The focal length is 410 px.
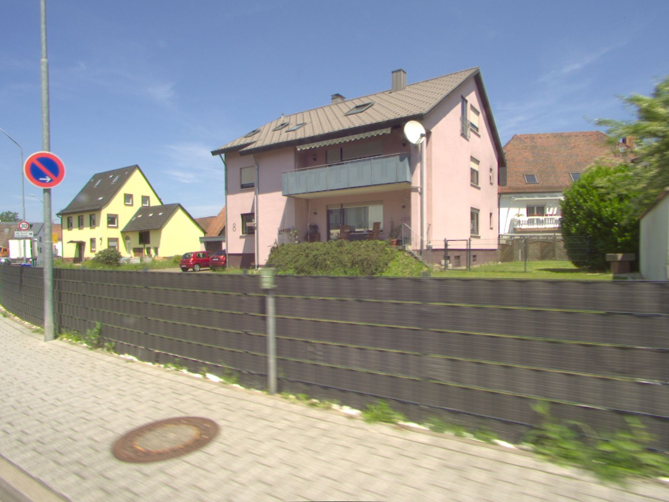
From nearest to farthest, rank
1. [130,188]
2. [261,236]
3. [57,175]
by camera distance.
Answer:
1. [57,175]
2. [261,236]
3. [130,188]

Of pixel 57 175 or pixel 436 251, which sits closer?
pixel 57 175

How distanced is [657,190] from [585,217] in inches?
303

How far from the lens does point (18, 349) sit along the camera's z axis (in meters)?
6.34

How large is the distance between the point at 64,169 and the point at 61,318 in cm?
257

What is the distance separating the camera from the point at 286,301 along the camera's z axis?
407 cm

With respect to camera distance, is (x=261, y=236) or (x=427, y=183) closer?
(x=427, y=183)

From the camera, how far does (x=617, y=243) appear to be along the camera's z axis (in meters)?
13.6

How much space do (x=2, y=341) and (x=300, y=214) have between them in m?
16.2

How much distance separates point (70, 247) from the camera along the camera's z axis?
5465 centimetres

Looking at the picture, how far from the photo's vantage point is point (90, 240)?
51504 millimetres

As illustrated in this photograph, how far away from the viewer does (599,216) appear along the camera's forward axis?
45.6 feet

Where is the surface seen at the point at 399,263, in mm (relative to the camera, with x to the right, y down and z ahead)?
(2597, 503, 16472)

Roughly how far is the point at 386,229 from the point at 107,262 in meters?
24.4

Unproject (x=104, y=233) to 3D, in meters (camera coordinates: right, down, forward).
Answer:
(-27.87, -2.01, 50.02)

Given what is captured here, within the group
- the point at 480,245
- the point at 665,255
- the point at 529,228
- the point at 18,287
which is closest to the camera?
the point at 665,255

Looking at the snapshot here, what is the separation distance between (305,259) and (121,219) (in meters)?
42.4

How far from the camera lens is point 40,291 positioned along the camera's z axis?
8501 mm

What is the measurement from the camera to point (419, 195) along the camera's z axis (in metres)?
17.7

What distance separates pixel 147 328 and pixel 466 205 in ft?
66.5

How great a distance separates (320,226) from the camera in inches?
880

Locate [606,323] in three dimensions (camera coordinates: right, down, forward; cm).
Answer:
(175, 45, 263)

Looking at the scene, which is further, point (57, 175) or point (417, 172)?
point (417, 172)
